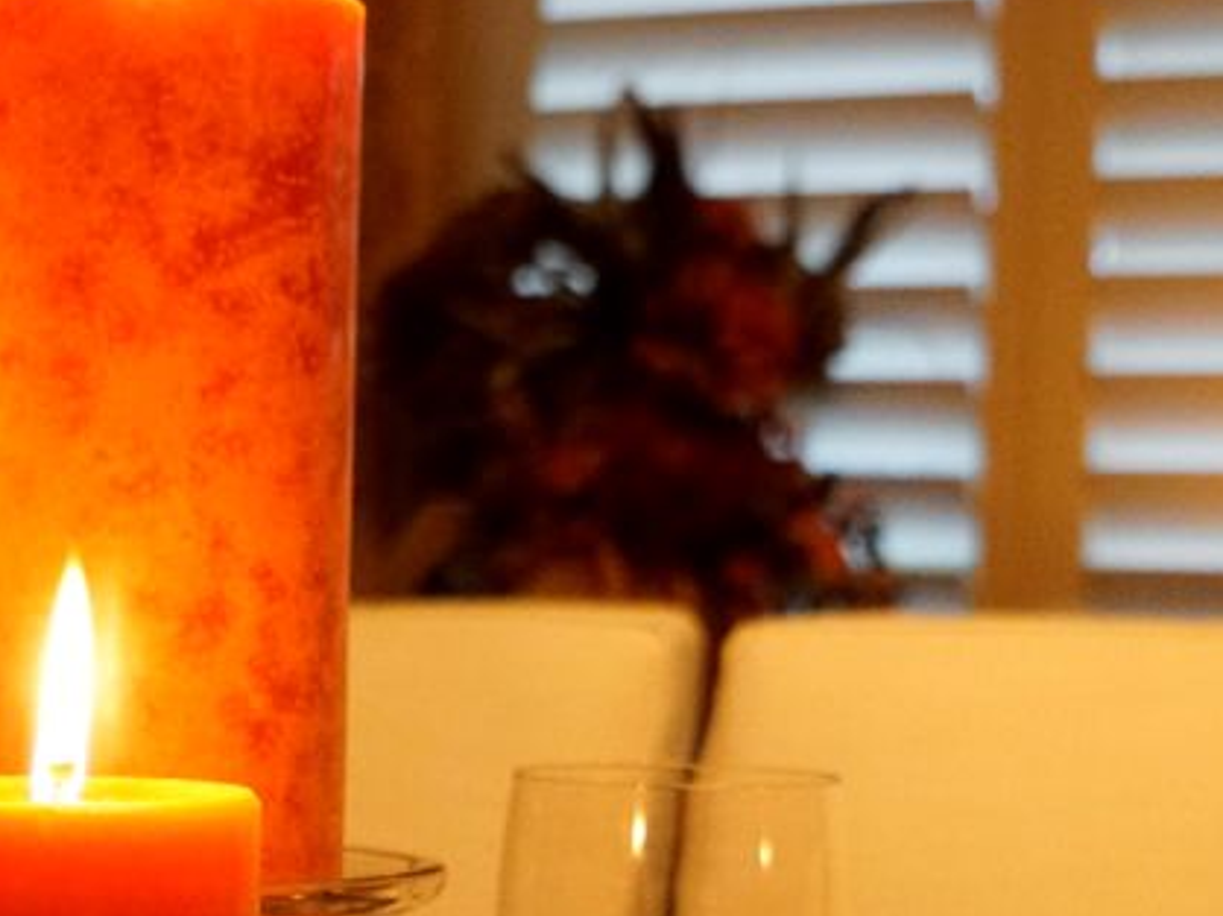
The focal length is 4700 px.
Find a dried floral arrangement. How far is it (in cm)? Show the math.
Position in the image: (615, 396)
Opposite edges: (364, 373), (867, 507)
Span in the image = √((867 − 364)² + (507 − 373)²) = 521 px
True span ≈ 29.1 cm
Distance from the camera = focal length × true span ÷ span in the image = 4700 × 29.1 ÷ 521 = 262.5 cm
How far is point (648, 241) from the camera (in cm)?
261.5
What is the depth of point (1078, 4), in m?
2.821
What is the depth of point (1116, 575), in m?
2.873
